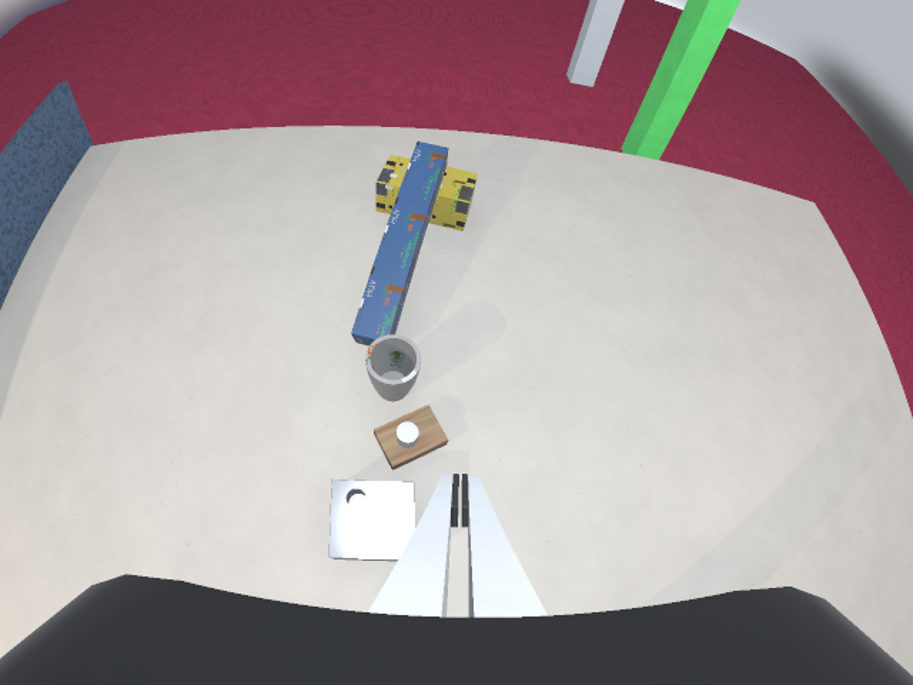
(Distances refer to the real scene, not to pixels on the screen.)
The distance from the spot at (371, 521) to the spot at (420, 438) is 0.10 m.
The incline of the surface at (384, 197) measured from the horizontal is 90°.
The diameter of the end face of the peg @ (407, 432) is 0.02 m.
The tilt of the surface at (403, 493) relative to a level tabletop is 0°.
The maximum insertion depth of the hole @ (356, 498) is 0.03 m.
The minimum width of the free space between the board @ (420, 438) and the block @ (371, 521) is 0.02 m.
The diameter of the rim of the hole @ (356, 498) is 0.02 m.
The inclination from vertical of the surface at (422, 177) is 75°.
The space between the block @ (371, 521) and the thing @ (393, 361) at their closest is 0.09 m.
